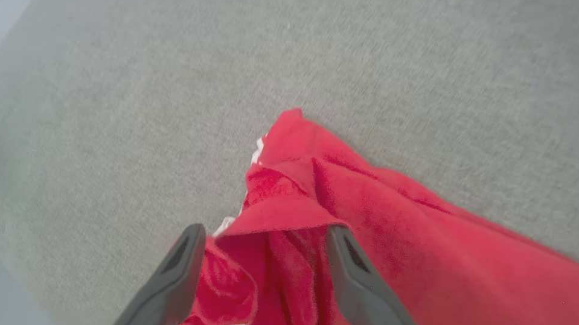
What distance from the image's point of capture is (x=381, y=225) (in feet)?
0.492

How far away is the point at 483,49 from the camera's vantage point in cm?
18.5

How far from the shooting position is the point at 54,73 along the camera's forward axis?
0.289 meters

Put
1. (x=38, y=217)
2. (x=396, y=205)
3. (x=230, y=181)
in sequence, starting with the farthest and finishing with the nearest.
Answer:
(x=38, y=217)
(x=230, y=181)
(x=396, y=205)

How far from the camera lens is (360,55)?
0.201 meters

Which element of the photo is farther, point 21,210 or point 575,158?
point 21,210

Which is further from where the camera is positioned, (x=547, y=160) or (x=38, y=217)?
(x=38, y=217)

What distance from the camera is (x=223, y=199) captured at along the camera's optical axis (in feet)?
0.623

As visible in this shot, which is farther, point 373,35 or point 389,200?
point 373,35

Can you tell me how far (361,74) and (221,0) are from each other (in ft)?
0.472

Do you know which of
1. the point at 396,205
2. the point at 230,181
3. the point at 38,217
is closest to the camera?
the point at 396,205

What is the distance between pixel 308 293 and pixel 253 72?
0.498 ft

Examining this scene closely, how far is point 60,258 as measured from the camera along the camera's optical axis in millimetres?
221

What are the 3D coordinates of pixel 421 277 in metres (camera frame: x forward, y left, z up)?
(0.145, -0.063, -0.055)

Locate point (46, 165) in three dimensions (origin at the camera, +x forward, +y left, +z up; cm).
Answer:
(25.2, 22.5, -0.2)

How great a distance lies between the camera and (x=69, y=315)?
0.673ft

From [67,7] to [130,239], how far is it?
1.030 ft

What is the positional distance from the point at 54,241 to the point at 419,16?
325mm

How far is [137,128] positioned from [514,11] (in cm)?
26.6

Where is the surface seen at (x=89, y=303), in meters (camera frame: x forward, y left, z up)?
(0.202, 0.150, -0.107)

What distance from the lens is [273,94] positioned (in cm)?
20.5

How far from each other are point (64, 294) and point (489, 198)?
295mm

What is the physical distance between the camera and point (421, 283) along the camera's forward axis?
145mm
